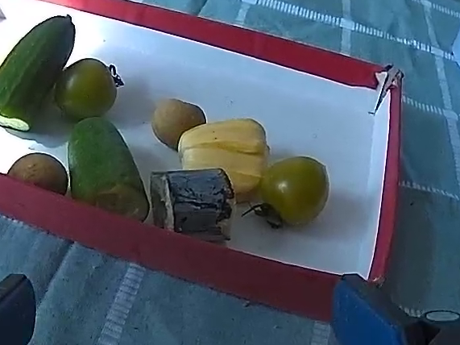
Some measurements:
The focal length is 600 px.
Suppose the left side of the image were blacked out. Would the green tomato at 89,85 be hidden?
yes
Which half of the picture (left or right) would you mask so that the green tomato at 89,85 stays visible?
right
